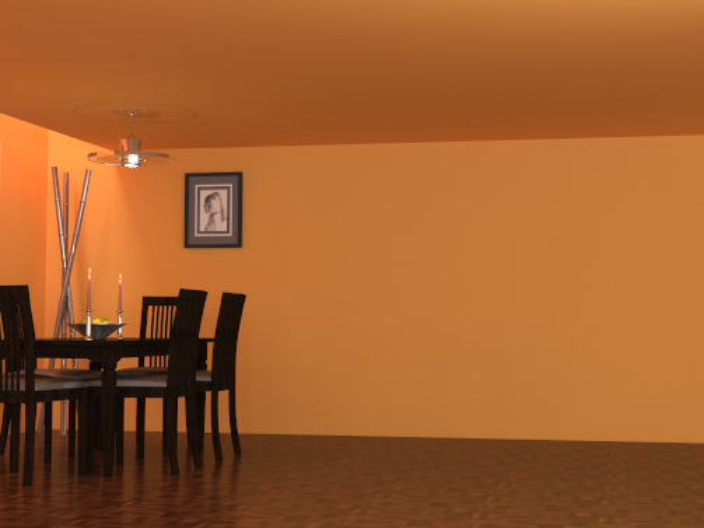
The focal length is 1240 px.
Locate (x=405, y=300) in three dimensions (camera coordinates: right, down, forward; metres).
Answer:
(0.31, 0.21, 7.23)

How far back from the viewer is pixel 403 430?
283 inches

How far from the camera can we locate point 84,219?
7.70m

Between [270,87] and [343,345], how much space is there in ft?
7.02

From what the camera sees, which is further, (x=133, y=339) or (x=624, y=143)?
(x=624, y=143)

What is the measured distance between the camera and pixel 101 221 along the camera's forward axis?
7679 millimetres

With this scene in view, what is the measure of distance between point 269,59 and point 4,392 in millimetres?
1717

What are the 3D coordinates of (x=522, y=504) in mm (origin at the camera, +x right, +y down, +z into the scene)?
(615, 866, 4457)

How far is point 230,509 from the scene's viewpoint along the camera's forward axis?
4.35 meters

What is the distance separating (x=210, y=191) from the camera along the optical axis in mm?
7513

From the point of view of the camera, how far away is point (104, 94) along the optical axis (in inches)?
229

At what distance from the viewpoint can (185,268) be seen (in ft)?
24.7

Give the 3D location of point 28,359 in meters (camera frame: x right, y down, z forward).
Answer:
(-1.30, 0.38, 5.02)

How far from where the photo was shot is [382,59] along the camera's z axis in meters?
5.00

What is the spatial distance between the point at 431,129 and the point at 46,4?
2974 mm

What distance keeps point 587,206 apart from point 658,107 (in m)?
1.10

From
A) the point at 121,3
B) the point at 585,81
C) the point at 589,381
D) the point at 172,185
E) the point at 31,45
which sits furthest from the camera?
the point at 172,185

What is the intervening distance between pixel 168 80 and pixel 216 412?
62.6 inches

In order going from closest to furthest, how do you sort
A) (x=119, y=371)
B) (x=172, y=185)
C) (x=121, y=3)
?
(x=121, y=3), (x=119, y=371), (x=172, y=185)

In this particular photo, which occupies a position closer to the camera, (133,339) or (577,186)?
(133,339)

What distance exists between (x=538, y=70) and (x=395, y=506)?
195 centimetres

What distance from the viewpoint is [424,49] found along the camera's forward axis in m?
4.82

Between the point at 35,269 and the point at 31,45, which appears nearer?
the point at 31,45
